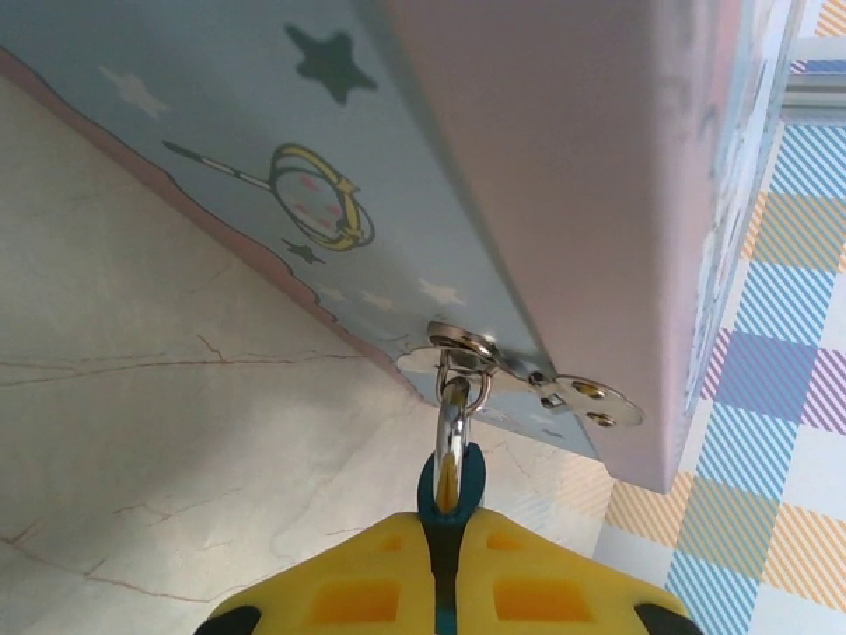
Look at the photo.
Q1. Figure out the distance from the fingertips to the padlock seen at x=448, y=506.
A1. 0.4 in

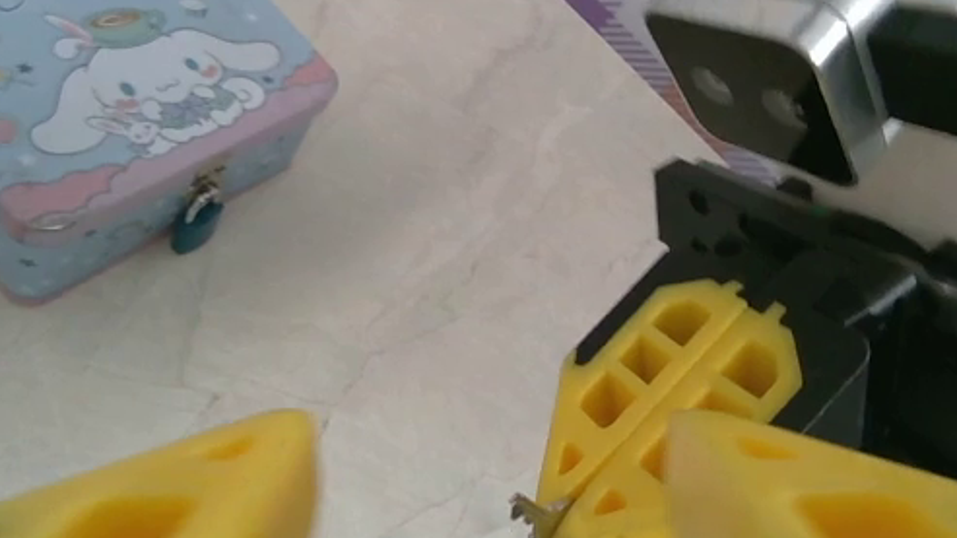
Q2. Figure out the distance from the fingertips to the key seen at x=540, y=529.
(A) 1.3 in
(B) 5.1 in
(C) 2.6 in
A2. C

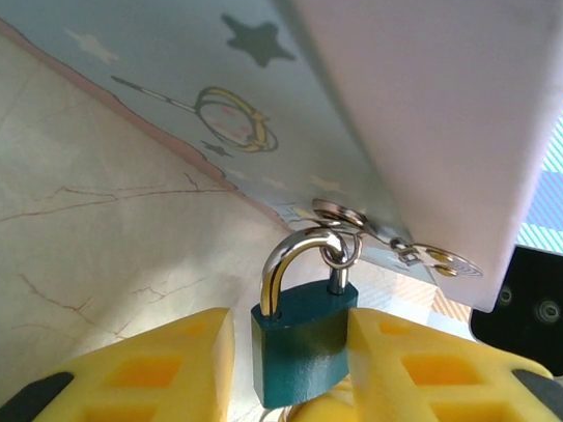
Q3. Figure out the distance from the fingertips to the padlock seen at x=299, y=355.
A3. 0.2 in

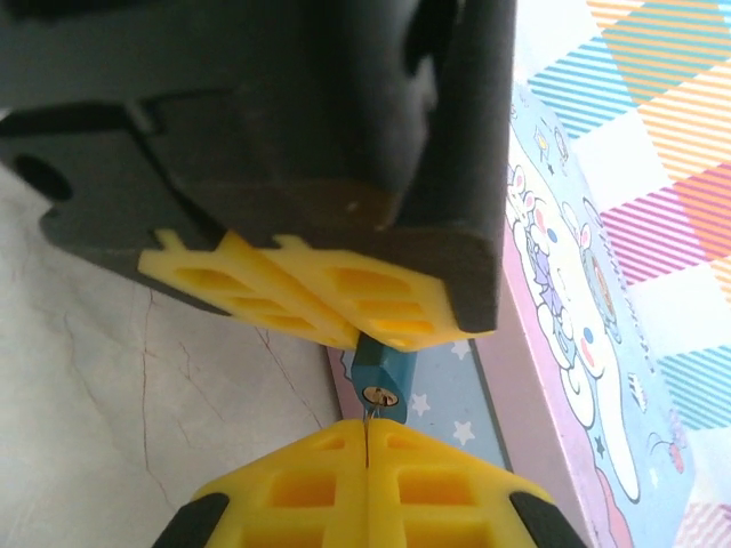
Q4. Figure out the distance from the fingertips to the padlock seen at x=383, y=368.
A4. 0.6 in

